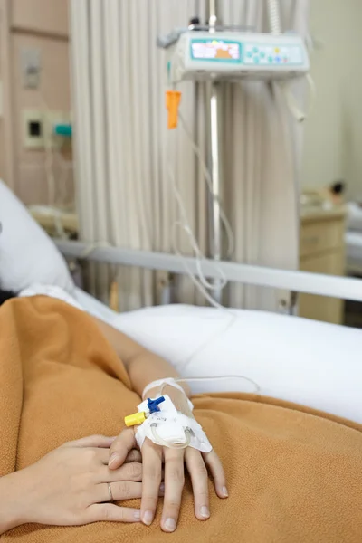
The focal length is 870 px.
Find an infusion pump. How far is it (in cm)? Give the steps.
Location: (235, 56)
Opposite edges: (166, 56), (308, 56)
Size in the image = 308 − 166 = 142 px
True size ≈ 32.1 cm
Depth = focal length × true size ÷ size in the image = 870 × 32.1 ÷ 142 = 196.7 cm
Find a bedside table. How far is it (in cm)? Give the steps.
Location: (322, 259)
Opposite edges: (322, 320), (323, 209)
Size in the image = √((323 − 322)² + (320 − 209)²) = 111 px
True size ≈ 43.5 cm
Depth = focal length × true size ÷ size in the image = 870 × 43.5 ÷ 111 = 340.9 cm
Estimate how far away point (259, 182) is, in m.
2.292
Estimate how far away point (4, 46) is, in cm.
294.5
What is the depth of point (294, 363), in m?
1.851
